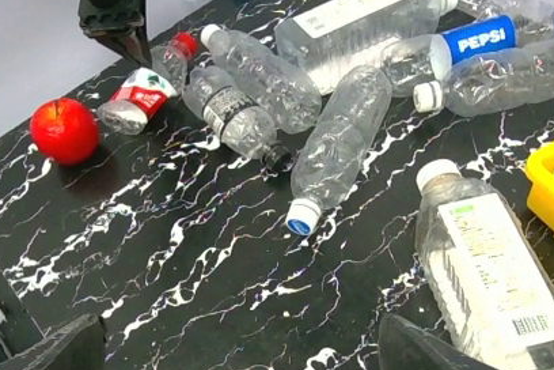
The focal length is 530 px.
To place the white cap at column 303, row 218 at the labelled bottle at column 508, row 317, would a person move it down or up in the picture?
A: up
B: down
B
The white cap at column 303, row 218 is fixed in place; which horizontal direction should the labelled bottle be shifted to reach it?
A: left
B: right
A
